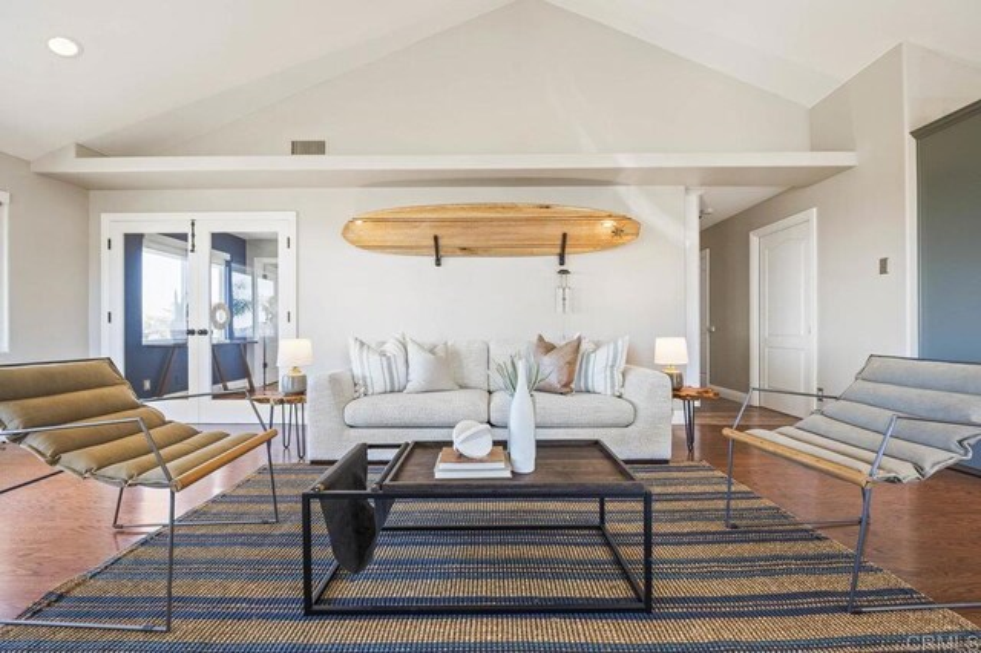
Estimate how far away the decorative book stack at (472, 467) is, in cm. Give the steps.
Edges: (434, 466), (511, 466)
Actual size ≈ 27.5 cm
Size in the image = 511 - 434 = 77 px
Focal length ≈ 490 px
Depth = focal length × actual size / size in the image = 490 × 27.5 / 77 = 175.0 cm
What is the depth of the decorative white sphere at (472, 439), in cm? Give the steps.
Edges: (451, 439), (492, 439)
Actual size ≈ 15.4 cm
Size in the image = 492 - 451 = 41 px
Depth = focal length × actual size / size in the image = 490 × 15.4 / 41 = 184.0 cm
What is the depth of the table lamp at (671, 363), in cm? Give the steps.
Edges: (673, 336), (673, 389)
Actual size ≈ 39.8 cm
Size in the image = 389 - 336 = 53 px
Depth = focal length × actual size / size in the image = 490 × 39.8 / 53 = 368.0 cm
